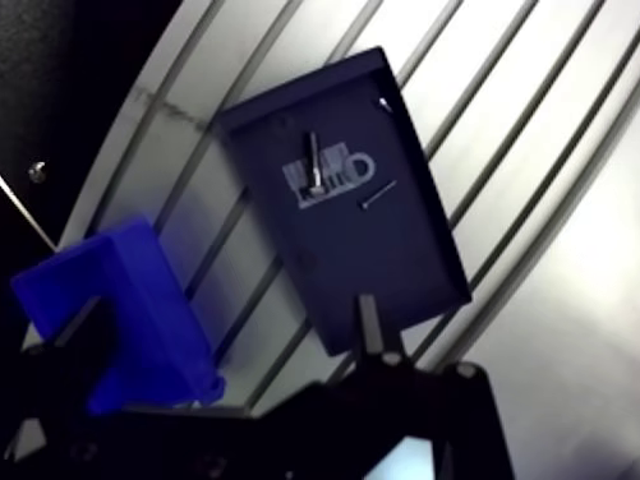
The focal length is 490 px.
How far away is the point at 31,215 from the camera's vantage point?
137.5 cm

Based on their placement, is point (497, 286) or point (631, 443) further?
point (631, 443)

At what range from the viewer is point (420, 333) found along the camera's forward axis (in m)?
0.420

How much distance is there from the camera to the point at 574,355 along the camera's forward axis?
1.373 feet

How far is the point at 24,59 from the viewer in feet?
4.023

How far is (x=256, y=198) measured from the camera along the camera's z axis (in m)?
0.348

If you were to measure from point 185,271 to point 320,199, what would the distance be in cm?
12.7

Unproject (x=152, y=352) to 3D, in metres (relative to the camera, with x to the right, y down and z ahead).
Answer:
(-0.151, 0.101, 0.416)

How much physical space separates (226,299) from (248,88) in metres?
0.173

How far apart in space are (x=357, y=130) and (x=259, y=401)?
258 millimetres

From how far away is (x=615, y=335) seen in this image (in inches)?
16.26

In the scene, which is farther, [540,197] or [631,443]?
[631,443]

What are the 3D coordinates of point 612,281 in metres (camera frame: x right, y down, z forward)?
(0.272, 0.037, 0.396)

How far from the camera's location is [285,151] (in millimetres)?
363

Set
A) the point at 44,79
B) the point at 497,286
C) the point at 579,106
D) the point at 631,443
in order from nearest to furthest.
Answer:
the point at 579,106
the point at 497,286
the point at 631,443
the point at 44,79

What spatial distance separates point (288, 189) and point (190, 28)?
0.147m

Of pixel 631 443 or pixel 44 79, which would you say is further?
pixel 44 79

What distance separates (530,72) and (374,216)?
0.573ft

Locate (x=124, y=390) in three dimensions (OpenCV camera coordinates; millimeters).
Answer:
(-176, 134, 401)

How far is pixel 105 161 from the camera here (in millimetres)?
367

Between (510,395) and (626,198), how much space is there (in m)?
0.215

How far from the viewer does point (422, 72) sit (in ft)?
1.156

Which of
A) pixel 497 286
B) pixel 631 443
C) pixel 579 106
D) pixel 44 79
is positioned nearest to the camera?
pixel 579 106
